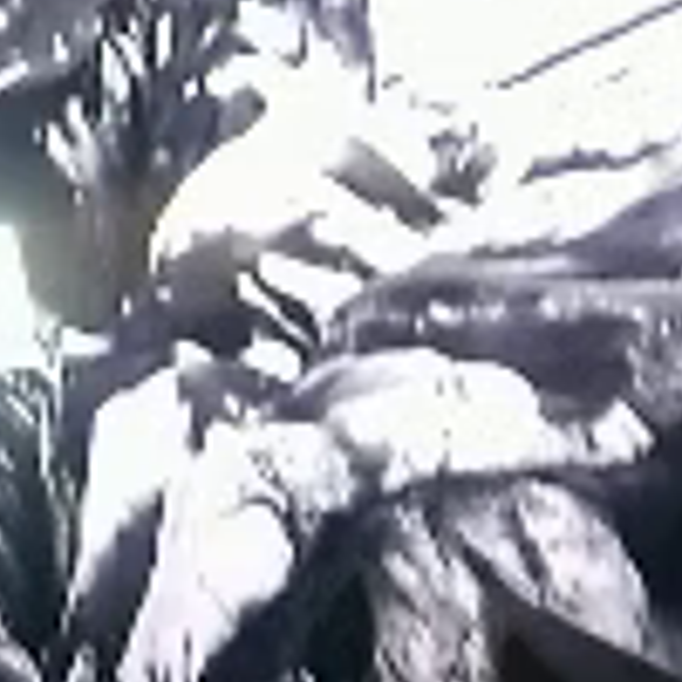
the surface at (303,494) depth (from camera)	13 inches
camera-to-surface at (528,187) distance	12 inches
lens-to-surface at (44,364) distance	12 inches
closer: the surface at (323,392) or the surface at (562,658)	the surface at (562,658)
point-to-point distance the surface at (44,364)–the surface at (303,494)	2 inches
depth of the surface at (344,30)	12 inches
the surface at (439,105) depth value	12 inches
